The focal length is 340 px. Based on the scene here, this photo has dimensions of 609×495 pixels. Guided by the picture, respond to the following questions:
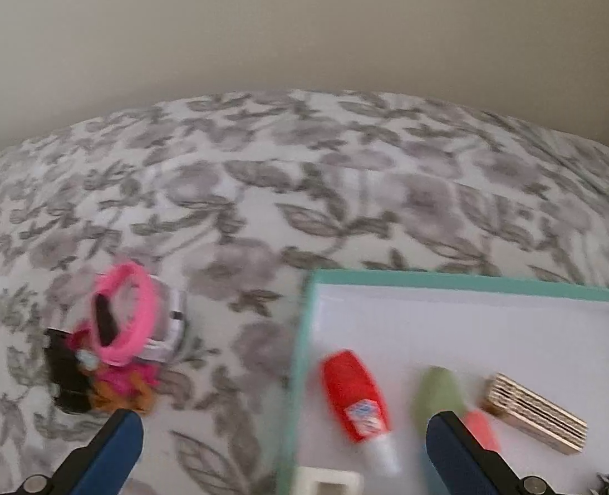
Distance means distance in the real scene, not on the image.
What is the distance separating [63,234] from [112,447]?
12.55 inches

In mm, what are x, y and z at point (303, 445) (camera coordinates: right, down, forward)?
(0, 111, 171)

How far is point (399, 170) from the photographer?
1.004 feet

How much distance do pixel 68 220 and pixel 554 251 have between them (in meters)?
0.496

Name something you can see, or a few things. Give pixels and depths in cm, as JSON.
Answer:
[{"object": "red bottle", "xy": [353, 392], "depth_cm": 16.9}]

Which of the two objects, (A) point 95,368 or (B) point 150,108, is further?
(B) point 150,108

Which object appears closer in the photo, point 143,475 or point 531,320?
point 143,475

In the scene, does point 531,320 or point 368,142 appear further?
point 368,142

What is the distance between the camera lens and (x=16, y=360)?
222 mm

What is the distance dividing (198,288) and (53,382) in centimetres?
13.2

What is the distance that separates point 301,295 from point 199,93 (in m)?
0.395

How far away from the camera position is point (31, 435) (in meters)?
0.178

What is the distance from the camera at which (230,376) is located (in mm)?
204

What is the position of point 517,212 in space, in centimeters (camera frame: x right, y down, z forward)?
(18.5, -3.9, 25.7)

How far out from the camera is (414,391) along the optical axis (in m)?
0.184

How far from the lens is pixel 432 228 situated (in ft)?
0.864

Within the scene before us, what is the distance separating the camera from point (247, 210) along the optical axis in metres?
0.292

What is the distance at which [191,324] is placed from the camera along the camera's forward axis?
0.230 meters
